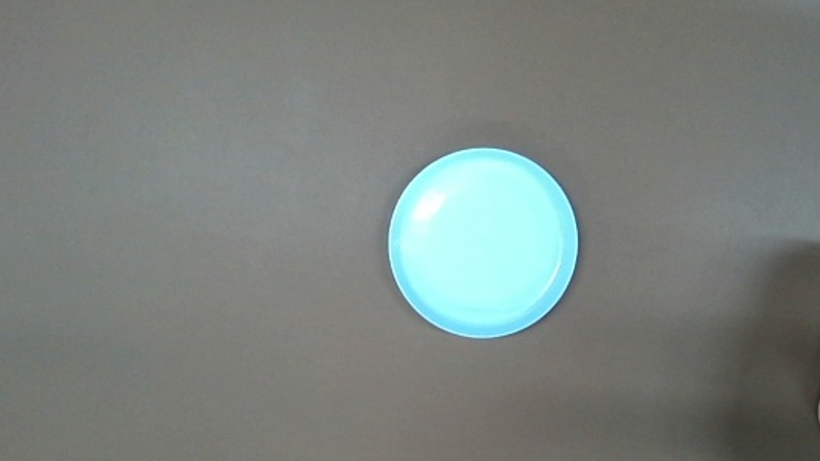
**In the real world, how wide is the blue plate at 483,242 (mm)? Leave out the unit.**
188

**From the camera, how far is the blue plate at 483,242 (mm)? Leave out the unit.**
595

